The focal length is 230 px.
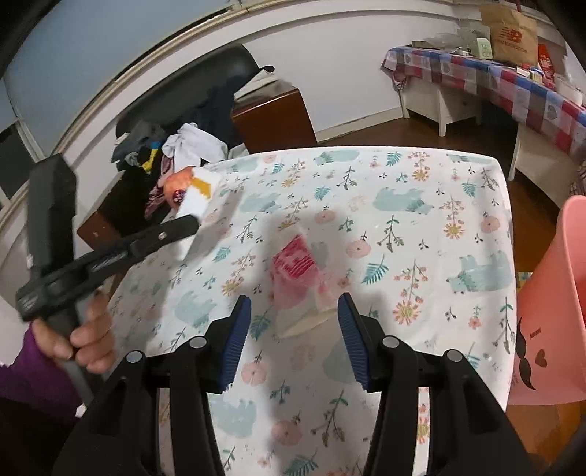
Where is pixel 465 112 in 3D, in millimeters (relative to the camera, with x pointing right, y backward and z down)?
(1068, -920, -806)

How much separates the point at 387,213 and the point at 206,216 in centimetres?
25.7

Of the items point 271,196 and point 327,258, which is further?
point 271,196

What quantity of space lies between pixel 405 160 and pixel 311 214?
138 mm

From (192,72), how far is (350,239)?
1.096 metres

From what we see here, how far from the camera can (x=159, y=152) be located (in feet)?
2.483

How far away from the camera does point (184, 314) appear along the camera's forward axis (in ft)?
0.725

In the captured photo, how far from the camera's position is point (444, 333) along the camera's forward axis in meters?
0.128

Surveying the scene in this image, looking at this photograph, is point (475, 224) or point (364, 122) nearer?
point (475, 224)

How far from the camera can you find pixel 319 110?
120.9 centimetres

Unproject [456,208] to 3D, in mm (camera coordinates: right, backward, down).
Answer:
(167, -186, -34)

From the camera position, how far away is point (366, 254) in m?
0.197

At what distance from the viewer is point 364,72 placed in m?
1.051

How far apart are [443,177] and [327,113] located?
4.092 ft

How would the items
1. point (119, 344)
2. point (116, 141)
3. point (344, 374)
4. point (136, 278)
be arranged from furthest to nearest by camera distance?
1. point (116, 141)
2. point (136, 278)
3. point (119, 344)
4. point (344, 374)

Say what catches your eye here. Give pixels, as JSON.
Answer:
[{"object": "pink bin", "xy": [549, 311]}]

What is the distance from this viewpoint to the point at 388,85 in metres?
1.128

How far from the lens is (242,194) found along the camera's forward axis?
32.9 centimetres
